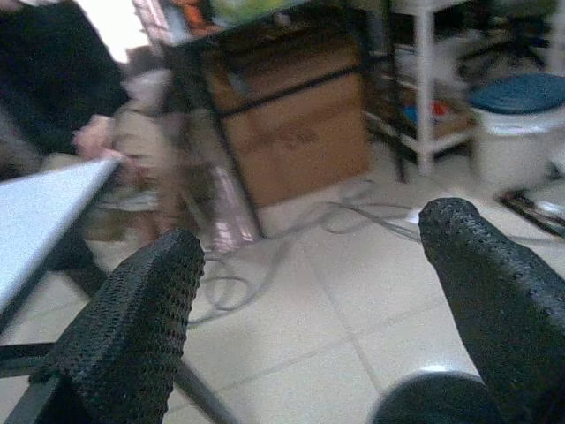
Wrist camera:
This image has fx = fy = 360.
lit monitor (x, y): no lit monitor in this image
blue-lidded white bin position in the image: (519, 120)
